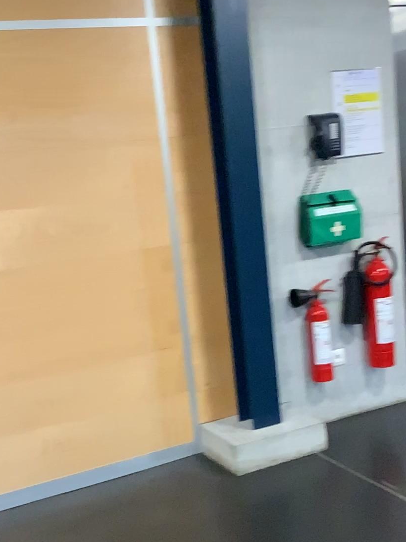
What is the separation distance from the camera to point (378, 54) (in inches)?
163

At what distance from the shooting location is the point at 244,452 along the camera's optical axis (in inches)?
144

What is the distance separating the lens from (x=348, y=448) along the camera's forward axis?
3753 mm

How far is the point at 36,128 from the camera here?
3.43 metres

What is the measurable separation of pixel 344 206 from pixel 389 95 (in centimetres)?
69

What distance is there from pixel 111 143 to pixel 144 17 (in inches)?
22.9

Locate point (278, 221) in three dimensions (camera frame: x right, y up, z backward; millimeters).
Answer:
(367, 239, -3874)

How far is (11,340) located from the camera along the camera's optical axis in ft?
11.3

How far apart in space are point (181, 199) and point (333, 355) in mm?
1170

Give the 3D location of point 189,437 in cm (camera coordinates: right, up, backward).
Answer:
(-7, -83, -389)

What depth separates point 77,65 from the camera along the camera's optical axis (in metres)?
3.48

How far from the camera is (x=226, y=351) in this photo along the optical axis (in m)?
3.91

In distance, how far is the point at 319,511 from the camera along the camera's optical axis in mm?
3139

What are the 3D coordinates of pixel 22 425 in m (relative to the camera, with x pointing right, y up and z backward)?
(-0.81, -0.70, -3.51)

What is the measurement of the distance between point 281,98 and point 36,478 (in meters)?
2.15

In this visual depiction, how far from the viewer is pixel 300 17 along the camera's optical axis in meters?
3.92
